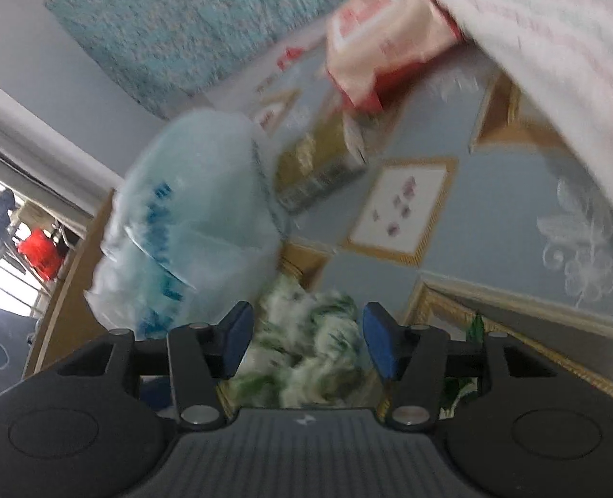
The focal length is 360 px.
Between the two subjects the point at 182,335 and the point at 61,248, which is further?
the point at 61,248

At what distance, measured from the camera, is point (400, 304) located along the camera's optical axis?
174 mm

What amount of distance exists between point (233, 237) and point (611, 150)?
22.5 cm

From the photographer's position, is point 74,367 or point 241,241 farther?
point 241,241

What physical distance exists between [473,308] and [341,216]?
12.3cm

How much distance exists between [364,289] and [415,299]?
0.036m

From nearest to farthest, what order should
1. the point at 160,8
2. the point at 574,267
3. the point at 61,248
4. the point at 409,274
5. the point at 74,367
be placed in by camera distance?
the point at 74,367 < the point at 574,267 < the point at 409,274 < the point at 160,8 < the point at 61,248

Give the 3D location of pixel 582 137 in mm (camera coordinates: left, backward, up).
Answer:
(-111, -108, 43)

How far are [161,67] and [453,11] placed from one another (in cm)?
181.9

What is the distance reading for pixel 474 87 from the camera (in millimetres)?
202

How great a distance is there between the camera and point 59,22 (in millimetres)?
1295

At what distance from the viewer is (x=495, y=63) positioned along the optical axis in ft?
0.639

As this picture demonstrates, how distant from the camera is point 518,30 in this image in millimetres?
123

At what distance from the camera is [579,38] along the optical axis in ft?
0.292

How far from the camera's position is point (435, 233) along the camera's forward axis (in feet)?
0.585

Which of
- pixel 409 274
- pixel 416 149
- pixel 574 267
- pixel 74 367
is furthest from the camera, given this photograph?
pixel 416 149

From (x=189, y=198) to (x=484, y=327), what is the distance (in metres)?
0.204

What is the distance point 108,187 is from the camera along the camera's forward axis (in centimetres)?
151.3

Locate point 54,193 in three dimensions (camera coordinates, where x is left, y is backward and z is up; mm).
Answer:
(1215, -1403, 251)

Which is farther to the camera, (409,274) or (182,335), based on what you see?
(409,274)

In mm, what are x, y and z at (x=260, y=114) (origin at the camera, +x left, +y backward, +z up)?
(68, -501, 198)

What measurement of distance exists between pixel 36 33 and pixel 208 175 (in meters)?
1.951

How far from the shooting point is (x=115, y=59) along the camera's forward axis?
151.5 cm
